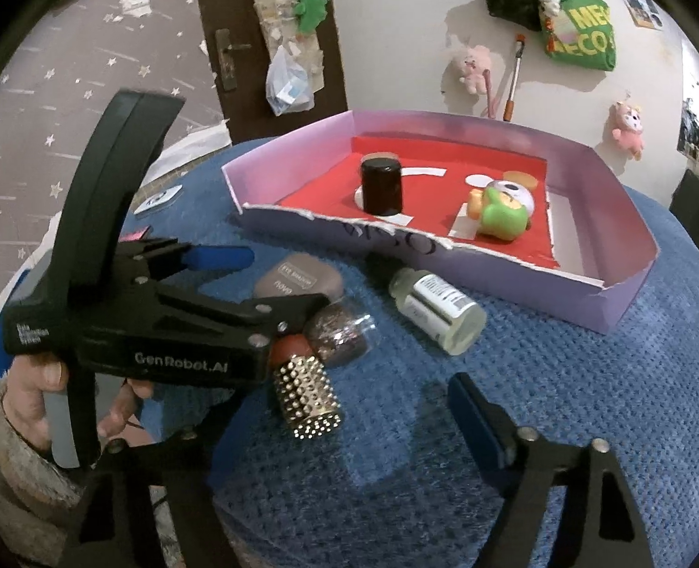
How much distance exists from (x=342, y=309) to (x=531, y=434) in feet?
0.330

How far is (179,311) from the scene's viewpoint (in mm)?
91

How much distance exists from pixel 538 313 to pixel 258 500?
0.182 meters

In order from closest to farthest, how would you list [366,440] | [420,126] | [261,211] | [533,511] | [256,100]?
[533,511], [366,440], [261,211], [420,126], [256,100]

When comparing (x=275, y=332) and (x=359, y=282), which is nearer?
(x=275, y=332)

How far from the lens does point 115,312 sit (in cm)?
7.3

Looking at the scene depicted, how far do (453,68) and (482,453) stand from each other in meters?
1.427

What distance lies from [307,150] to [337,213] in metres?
0.107

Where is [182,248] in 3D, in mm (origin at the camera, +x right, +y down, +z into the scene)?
(-115, -26, 169)

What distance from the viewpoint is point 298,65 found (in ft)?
2.718

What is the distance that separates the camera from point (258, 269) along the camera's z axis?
0.692 feet

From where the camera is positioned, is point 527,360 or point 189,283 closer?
point 527,360

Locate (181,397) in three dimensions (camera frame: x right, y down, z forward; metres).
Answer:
(-0.101, 0.066, 0.136)

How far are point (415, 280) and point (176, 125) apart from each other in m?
0.836

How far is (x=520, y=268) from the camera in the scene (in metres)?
0.125

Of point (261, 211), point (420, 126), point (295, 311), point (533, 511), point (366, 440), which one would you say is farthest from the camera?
point (420, 126)

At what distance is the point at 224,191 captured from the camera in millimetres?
359

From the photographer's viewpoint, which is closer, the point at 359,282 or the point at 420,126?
the point at 359,282

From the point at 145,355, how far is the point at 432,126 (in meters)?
0.356

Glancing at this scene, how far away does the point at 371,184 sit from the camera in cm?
22.2

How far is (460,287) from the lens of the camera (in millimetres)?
169

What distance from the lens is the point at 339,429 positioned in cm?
11.6

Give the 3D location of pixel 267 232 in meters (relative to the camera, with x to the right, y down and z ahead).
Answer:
(-0.072, -0.046, 0.239)
